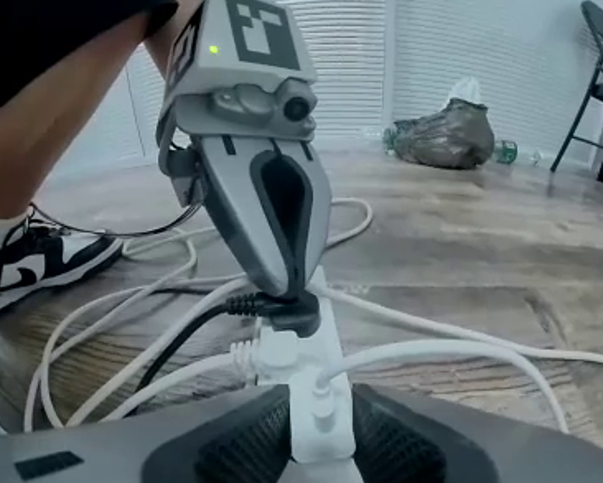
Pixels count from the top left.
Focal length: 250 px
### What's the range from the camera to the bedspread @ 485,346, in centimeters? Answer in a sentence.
This photo doesn't show any bedspread.

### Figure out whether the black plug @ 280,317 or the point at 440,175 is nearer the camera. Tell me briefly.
Going with the black plug @ 280,317.

